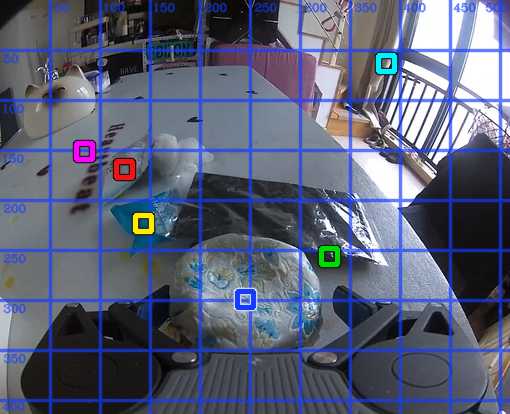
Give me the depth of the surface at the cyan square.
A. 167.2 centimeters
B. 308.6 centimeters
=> A.
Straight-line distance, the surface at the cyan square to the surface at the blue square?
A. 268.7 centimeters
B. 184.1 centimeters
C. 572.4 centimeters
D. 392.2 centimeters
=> A.
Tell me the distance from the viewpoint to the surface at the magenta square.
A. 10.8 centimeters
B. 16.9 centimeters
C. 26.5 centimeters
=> C.
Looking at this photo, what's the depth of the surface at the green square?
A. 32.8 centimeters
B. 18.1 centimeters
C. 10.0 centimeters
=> B.
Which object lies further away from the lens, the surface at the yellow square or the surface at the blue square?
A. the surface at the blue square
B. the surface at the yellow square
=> B.
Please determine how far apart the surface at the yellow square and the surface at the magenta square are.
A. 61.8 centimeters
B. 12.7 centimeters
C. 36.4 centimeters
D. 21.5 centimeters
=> D.
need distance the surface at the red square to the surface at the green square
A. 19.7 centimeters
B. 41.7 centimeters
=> A.
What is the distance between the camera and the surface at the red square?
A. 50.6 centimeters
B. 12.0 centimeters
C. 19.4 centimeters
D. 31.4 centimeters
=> C.
